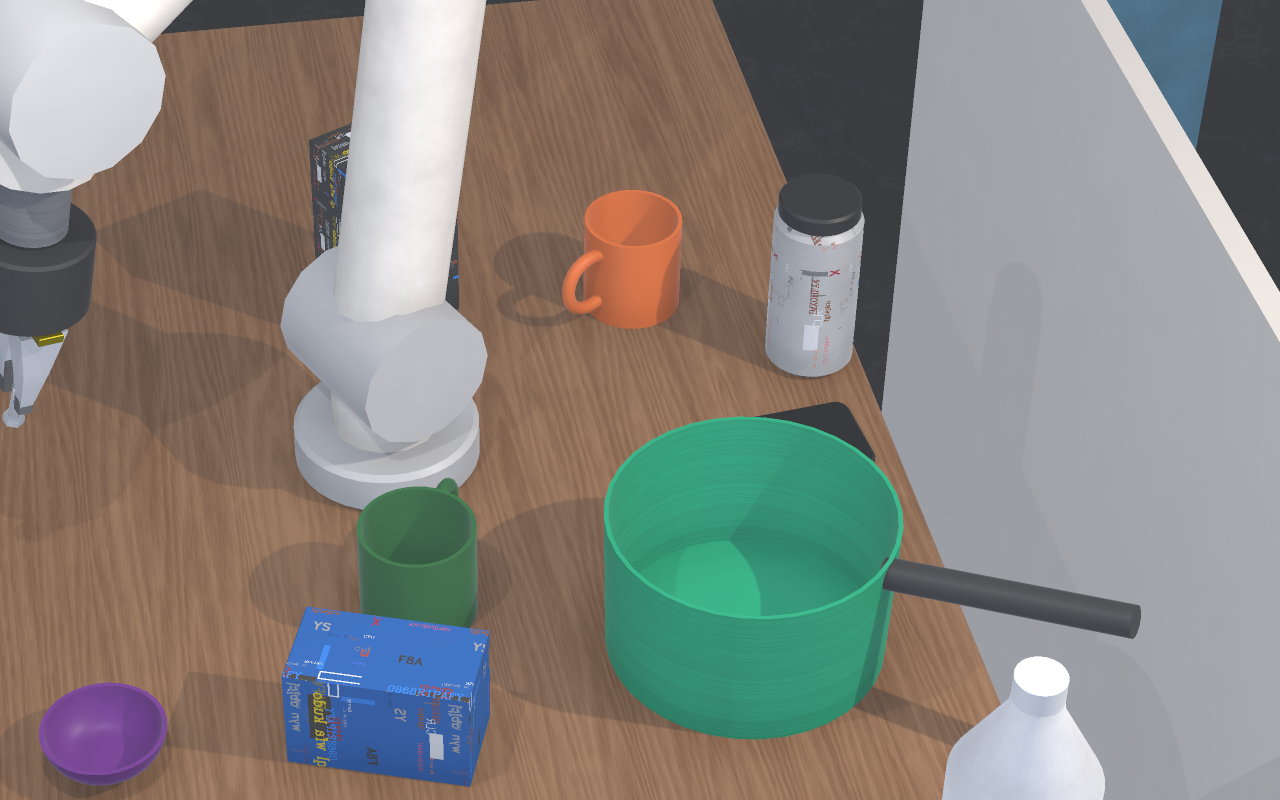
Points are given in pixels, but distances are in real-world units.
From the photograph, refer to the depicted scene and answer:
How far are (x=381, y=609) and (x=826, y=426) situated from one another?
0.389m

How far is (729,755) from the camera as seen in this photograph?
197.7 centimetres

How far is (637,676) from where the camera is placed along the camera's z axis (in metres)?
2.000

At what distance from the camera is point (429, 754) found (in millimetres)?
1935

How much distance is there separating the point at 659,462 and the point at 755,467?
0.075m

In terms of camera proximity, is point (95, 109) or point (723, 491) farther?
point (723, 491)

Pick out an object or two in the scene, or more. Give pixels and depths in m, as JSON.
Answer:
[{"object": "mug", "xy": [417, 541], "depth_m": 2.087}]

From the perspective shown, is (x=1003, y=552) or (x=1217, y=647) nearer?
(x=1217, y=647)

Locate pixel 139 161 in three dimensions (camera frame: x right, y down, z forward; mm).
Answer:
(-415, -198, 2471)

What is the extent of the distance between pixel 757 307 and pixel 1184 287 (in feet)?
1.131

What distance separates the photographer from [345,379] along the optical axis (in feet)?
6.840

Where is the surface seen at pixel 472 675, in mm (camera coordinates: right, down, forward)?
(-108, 177, 1915)

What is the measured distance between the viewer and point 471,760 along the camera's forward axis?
194.0cm

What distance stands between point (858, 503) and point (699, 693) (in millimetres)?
189

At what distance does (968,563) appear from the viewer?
2.839 meters

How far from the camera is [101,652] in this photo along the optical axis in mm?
2035

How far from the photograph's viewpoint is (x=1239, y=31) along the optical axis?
4315 mm

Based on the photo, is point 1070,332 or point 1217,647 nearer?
point 1217,647
